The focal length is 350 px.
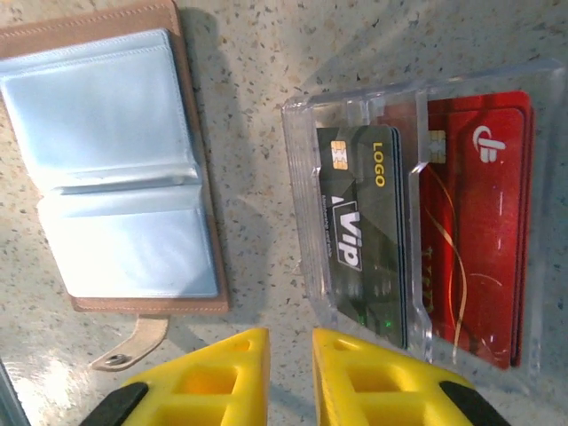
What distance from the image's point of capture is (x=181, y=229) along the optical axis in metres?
0.177

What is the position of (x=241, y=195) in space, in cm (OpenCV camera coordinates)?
(-2.2, -1.1, 17.8)

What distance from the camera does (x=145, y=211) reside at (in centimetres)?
17.8

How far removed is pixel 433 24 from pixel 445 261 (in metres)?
0.095

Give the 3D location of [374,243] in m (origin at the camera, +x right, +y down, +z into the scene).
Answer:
(0.034, 0.010, 0.131)

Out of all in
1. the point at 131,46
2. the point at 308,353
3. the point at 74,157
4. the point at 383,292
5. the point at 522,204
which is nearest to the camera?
the point at 522,204

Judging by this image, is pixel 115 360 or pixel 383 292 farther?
pixel 115 360

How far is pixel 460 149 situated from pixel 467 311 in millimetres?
58

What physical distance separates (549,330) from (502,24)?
144 millimetres

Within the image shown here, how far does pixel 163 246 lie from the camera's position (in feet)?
0.600

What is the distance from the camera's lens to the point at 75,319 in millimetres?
227

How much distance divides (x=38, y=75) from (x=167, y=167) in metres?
0.077

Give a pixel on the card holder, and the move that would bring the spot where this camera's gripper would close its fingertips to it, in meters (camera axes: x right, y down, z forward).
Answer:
[115, 169], offset (-0.087, -0.059, 0.081)

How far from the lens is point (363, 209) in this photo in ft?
0.432

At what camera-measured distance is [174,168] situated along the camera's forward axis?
0.169 metres

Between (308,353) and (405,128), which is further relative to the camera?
(308,353)

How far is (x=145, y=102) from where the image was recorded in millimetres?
162

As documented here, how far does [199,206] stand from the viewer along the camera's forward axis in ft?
0.568
